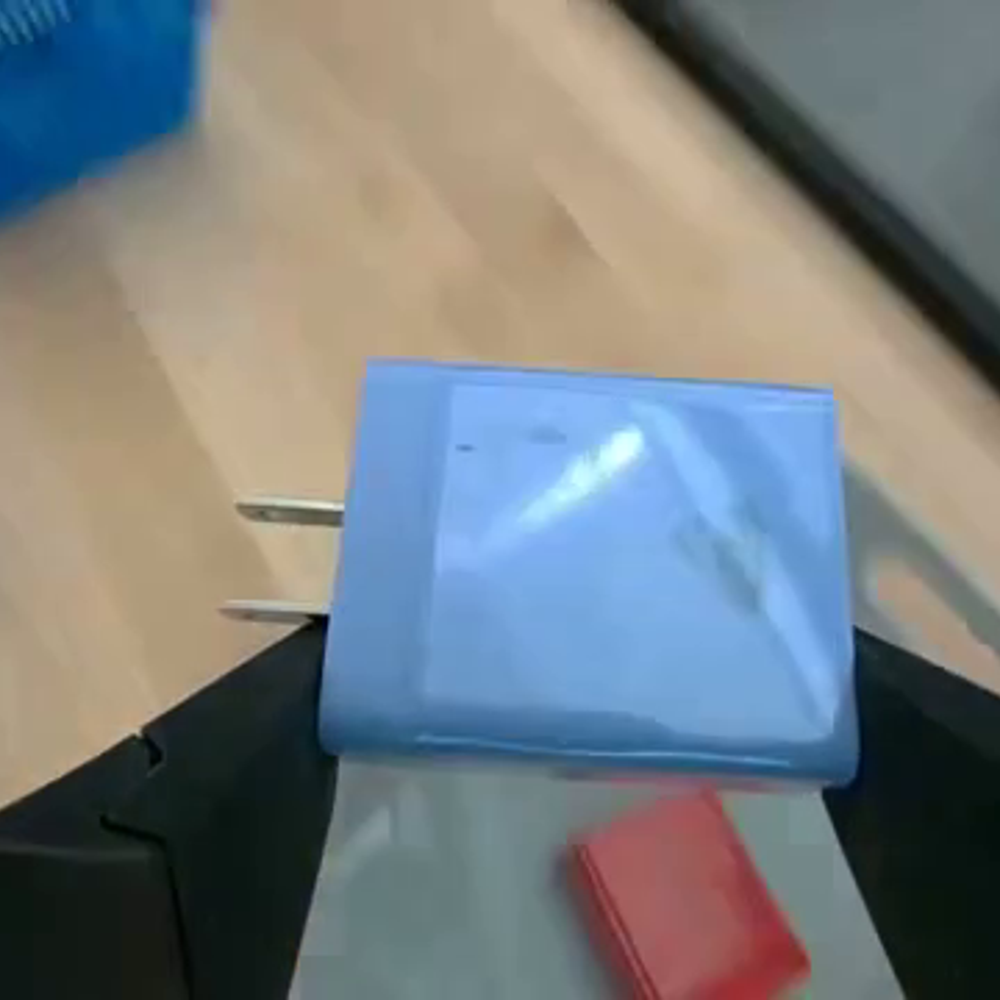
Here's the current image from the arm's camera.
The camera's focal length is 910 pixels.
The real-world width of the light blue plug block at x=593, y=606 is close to 5 cm.
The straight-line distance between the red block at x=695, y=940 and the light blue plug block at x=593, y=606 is 17 cm.
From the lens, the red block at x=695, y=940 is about 23 cm away.
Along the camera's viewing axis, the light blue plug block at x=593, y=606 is 9 cm out.
